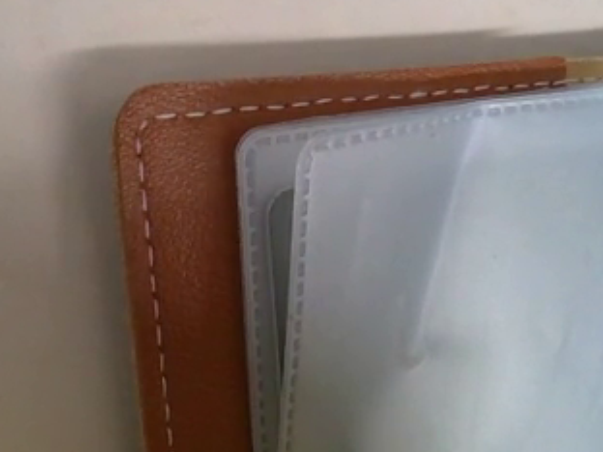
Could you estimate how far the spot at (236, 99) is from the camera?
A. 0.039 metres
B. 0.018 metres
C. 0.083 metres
C
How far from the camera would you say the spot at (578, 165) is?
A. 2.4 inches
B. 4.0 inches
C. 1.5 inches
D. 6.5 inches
B
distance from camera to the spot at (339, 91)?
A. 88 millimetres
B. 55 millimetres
A
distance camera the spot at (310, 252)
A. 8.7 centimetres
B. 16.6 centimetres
A
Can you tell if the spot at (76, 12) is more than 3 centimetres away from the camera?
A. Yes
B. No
A
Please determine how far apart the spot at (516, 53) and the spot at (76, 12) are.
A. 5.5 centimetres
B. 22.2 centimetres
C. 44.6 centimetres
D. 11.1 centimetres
A
